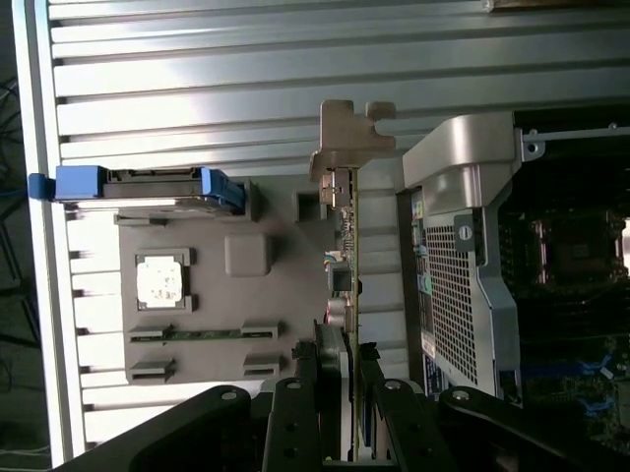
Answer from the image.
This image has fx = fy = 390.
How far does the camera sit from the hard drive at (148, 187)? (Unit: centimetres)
around 24.5 centimetres
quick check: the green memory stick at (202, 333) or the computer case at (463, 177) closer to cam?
the computer case
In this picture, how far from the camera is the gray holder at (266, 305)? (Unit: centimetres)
around 39.7 centimetres
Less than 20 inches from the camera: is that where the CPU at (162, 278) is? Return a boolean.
true
